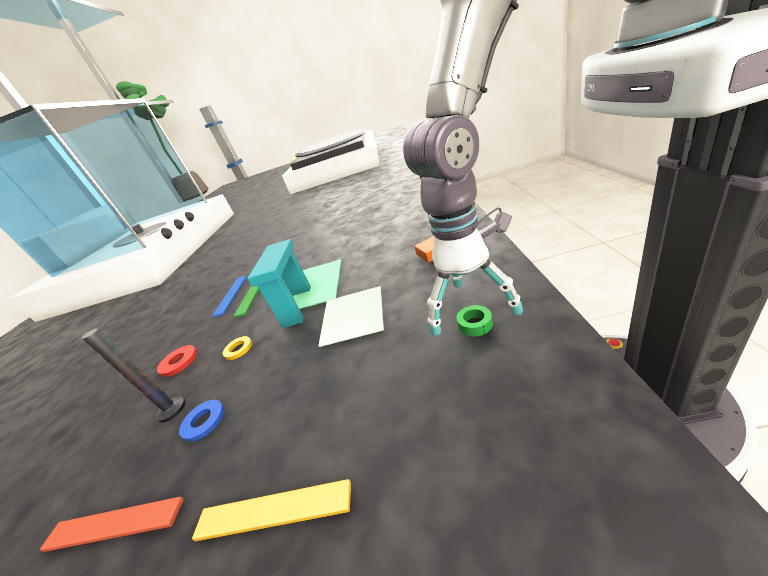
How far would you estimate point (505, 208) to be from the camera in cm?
274.6

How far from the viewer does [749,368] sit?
112.6 cm

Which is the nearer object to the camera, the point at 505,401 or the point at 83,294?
the point at 505,401

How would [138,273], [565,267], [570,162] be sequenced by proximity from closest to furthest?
[138,273]
[565,267]
[570,162]

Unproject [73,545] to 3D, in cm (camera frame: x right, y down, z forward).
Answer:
(-37.5, 31.1, 38.0)

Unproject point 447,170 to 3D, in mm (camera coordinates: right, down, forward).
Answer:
(67, -124, 332)

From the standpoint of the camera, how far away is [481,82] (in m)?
0.338

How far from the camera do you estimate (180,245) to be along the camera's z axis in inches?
48.44

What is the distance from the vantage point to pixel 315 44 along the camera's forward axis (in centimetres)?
278.5

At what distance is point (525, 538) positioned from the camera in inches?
10.55

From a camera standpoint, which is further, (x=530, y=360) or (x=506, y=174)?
(x=506, y=174)

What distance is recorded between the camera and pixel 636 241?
1.876m

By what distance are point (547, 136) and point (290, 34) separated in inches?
104.63

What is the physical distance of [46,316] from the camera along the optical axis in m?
1.133

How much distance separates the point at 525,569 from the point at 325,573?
0.573 feet

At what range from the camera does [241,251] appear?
1.127 meters

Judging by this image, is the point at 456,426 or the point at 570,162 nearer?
the point at 456,426

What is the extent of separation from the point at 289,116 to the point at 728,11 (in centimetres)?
322.7

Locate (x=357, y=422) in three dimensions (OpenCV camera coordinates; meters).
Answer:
(-0.035, 0.175, 0.409)

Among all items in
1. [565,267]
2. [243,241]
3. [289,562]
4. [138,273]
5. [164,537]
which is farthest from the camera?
[565,267]

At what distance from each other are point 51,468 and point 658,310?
1.280 m

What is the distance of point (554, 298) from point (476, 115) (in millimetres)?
3247

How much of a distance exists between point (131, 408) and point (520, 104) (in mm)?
3727
